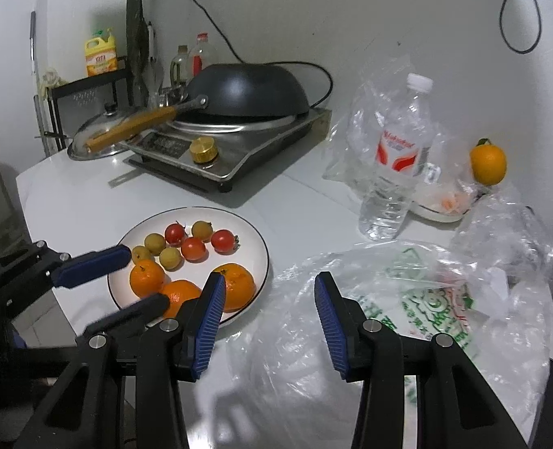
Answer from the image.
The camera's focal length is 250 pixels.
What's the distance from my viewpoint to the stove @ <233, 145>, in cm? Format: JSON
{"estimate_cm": 36.7}

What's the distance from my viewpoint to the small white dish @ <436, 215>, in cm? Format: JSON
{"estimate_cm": 35.0}

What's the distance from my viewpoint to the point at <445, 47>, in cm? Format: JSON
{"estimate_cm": 36.6}

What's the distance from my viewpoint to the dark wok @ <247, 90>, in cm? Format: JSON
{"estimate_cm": 43.1}

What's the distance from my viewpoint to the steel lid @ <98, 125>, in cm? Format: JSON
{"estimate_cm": 53.5}

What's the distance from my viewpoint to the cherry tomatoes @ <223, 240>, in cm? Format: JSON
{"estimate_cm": 28.0}

